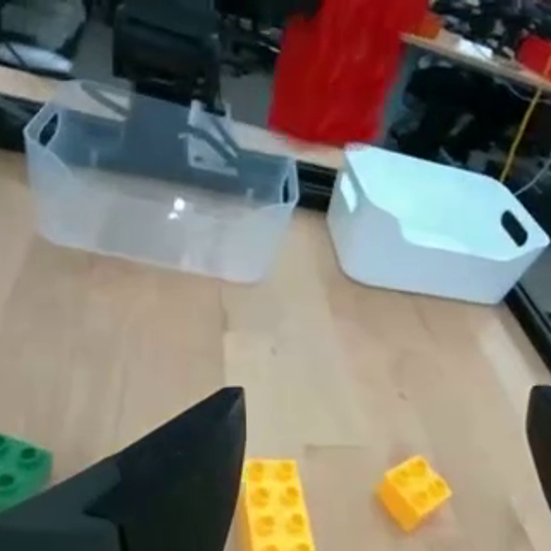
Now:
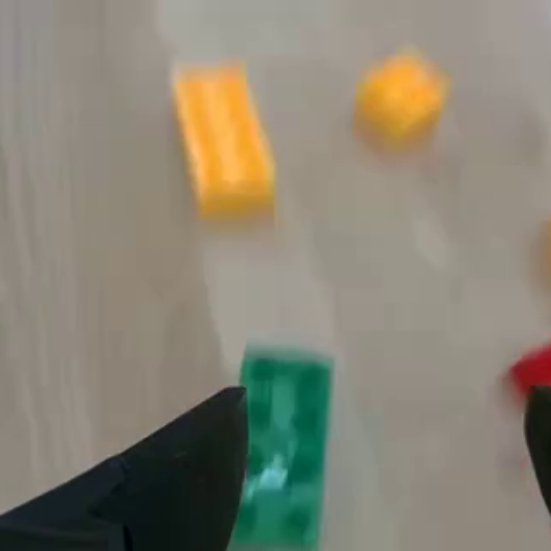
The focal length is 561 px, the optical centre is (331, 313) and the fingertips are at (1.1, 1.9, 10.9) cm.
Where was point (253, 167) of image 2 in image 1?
out of view
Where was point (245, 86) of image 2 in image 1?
[298, 479]
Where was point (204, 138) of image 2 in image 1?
[260, 525]
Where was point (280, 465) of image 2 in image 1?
out of view
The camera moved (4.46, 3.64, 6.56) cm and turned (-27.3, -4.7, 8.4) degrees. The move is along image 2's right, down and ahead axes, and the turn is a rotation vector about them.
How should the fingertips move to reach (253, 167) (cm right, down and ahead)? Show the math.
Same point in image 1: out of view, so can't triangulate
Depth ≈ 21.2 cm
Right of the camera = (x - centre x) * depth / focal length = (253 - 331) * 21.2 / 561 = -2.9 cm
Down from the camera = (y - centre y) * depth / focal length = (167 - 313) * 21.2 / 561 = -5.5 cm
Offset = (right, down, depth) - fingertips = (-2.9, -5.5, 21.2) - (1.1, 1.9, 10.9) = (-4.0, -7.4, 10.3) cm
Is that point where the fingertips would close? no
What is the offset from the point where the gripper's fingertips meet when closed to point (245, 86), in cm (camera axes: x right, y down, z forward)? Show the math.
Same point in image 1: (298, 479)
Lens distortion: small
Without the rotation = (298, 479) rotated by (27.3, 4.7, -8.4) degrees = (349, 206)
Shift in y = 206 - 86 = 120 px
Pixels from centre = 206 - 313 = -107 px
Depth = (focal length * move down - pixels from centre * move ahead) / shift = (561 * 3.64 - (-107) * 6.56) / 120 = (2042.04 - (-701.92)) / 120 = 2743.96 / 120 = 22.9 cm
Right of the camera = (x - centre x) * depth / focal length = (245 - 331) * 22.9 / 561 = -3.5 cm
Down from the camera = (y - centre y) * depth / focal length = (86 - 313) * 22.9 / 561 = -9.3 cm
Offset = (right, down, depth) - fingertips = (-3.5, -9.3, 22.9) - (1.1, 1.9, 10.9) = (-4.6, -11.2, 12.0) cm
Is that point where the fingertips would close? no
